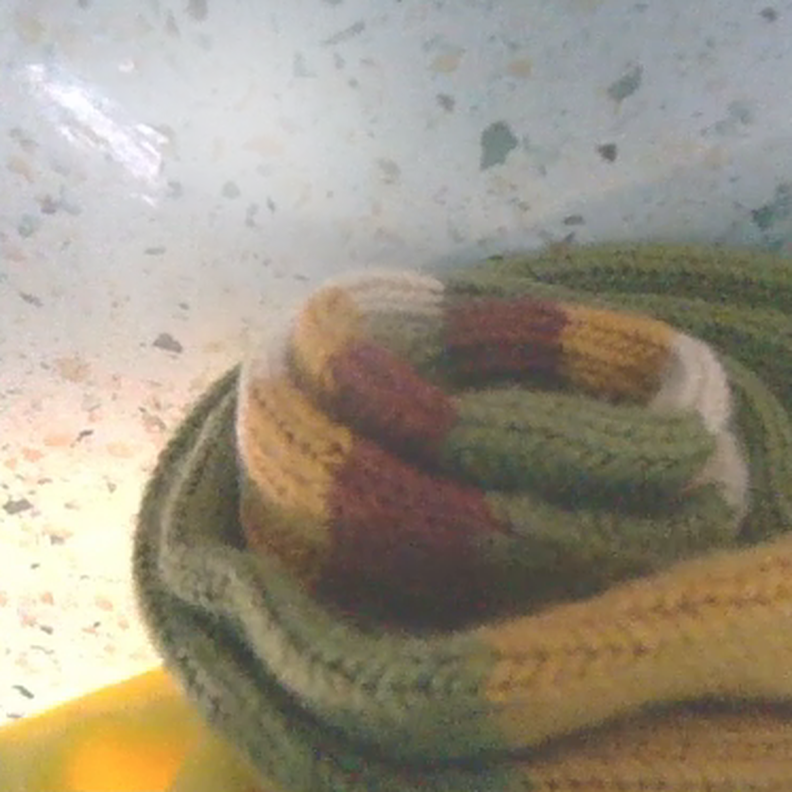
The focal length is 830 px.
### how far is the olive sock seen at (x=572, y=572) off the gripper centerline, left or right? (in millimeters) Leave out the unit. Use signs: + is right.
12

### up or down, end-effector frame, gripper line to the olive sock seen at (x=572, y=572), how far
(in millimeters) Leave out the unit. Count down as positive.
-31

